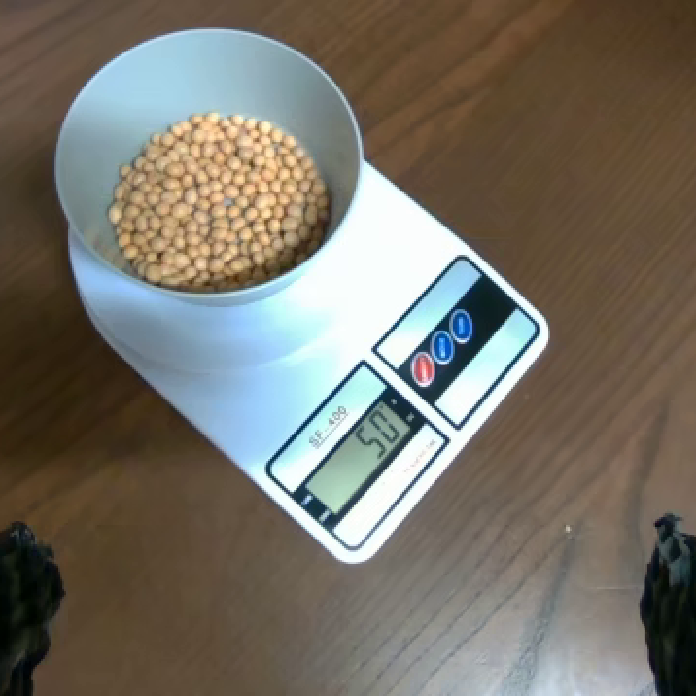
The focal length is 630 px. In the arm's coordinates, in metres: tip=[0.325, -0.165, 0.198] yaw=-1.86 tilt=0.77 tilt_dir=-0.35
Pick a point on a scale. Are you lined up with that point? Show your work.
Scale: at (341, 374)
Spot straight below the gripper: (320, 554)
Gap right in the picture ≈ 0.007 m
Gap up in the picture ≈ 0.079 m
Picture right, in the arm's axes = (cos(yaw), sin(yaw)) = (cos(-1.86), sin(-1.86)) = (-0.285, -0.958)
Picture up, in the arm's axes = (-sin(yaw), cos(yaw)) = (0.958, -0.285)
Move = gap right × picture right + gap up × picture up = 0.007 × (-0.285, -0.958) + 0.079 × (0.958, -0.285) = (0.074, -0.029) m
Target = tip + move = (0.325, -0.165) + (0.074, -0.029) = (0.399, -0.194) m
Length of the move = √(0.074² + (-0.029)²) = 0.079 m
Lined up (within 0.02 m)? 0.079 ≥ 0.02, so no
